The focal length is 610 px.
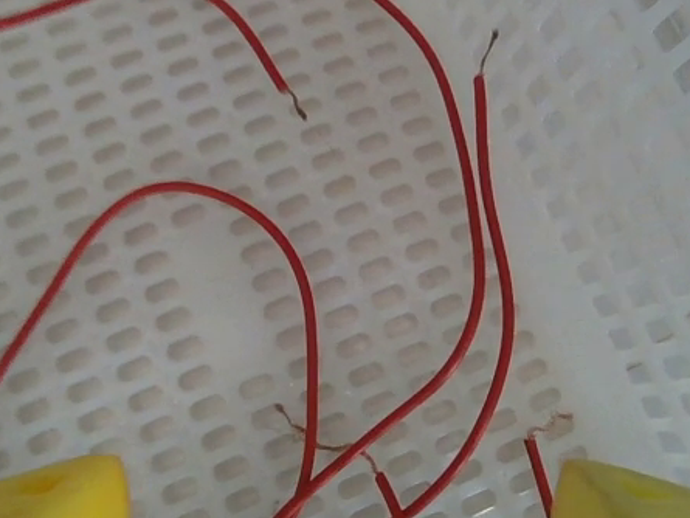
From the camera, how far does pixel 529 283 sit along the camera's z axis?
0.19 metres

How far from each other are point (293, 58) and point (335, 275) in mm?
73

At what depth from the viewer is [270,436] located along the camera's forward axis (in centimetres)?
17.8

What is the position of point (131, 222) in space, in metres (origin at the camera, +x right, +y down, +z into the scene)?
(-0.066, -0.011, 0.187)

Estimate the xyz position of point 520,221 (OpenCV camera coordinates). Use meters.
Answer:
(0.053, -0.012, 0.187)

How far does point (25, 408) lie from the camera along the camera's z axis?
175mm

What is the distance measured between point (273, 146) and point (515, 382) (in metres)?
0.10

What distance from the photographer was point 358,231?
0.624 feet

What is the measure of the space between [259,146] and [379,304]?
6.2 cm

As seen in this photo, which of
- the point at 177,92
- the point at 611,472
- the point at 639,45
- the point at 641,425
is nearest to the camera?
the point at 611,472

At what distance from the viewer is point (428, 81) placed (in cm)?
20.0

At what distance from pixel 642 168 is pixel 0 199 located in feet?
0.60

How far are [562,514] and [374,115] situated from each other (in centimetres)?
13.7

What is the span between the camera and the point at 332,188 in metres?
0.19

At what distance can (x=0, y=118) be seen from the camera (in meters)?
0.19

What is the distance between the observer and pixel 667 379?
0.16 metres

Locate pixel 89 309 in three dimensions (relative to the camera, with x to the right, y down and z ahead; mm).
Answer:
(-77, 15, 182)

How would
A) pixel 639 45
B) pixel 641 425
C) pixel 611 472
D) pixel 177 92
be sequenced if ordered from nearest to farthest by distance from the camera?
pixel 611 472
pixel 639 45
pixel 641 425
pixel 177 92

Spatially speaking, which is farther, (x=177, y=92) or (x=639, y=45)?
(x=177, y=92)

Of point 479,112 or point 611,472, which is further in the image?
point 479,112

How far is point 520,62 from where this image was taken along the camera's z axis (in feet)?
0.57

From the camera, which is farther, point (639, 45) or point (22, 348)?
point (22, 348)

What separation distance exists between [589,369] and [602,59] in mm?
88
